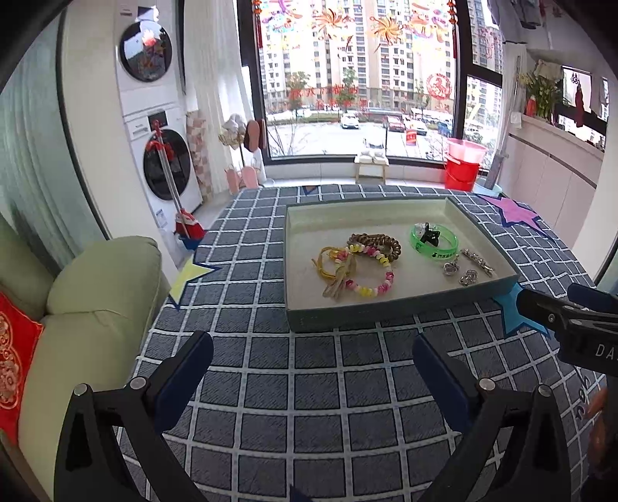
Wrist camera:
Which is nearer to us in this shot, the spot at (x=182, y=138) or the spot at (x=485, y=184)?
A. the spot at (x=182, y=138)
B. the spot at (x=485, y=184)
A.
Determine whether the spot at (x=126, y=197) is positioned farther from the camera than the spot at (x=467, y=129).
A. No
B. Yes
A.
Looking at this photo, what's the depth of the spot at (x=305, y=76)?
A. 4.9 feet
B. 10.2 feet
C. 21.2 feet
A.
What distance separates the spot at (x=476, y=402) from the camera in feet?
0.2 feet
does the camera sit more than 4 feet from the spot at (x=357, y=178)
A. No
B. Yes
B.
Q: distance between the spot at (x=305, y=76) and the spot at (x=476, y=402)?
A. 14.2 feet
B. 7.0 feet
B.
